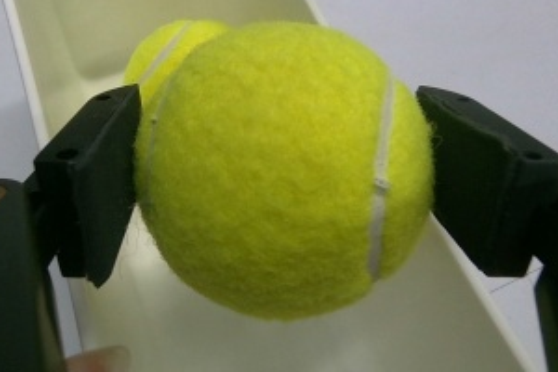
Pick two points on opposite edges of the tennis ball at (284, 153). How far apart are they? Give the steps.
Real size ≈ 5.3 cm
Opposite edges: (284, 23), (284, 318)
Size in pixels = 318 - 23 = 295 px
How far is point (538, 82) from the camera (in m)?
0.254
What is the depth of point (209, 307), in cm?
18.1
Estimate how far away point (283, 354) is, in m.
0.176
